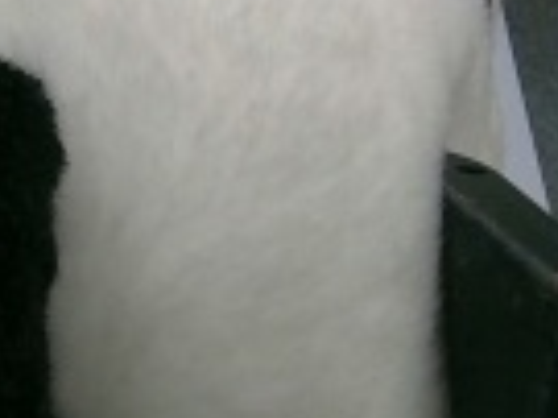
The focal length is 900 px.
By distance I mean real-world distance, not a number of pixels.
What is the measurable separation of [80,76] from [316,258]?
0.024 meters

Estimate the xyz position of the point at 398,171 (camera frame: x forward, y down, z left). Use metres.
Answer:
(0.078, -0.003, -0.009)

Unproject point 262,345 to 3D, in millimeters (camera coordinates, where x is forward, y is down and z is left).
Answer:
(72, 11, 2)

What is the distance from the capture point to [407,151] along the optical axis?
0.079 m

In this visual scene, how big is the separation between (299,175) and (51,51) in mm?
22

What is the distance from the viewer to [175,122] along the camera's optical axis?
0.069m

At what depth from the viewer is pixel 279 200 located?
7.2 cm

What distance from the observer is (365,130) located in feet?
0.250

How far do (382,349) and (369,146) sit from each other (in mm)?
17

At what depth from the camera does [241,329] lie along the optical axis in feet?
0.234

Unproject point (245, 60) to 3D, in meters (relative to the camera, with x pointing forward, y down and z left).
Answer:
(0.072, -0.012, 0.003)

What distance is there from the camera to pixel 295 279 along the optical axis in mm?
73

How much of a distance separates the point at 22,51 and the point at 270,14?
0.80 inches

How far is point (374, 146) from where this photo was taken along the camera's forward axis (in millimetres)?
76

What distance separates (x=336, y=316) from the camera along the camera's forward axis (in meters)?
0.075

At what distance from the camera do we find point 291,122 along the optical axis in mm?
73
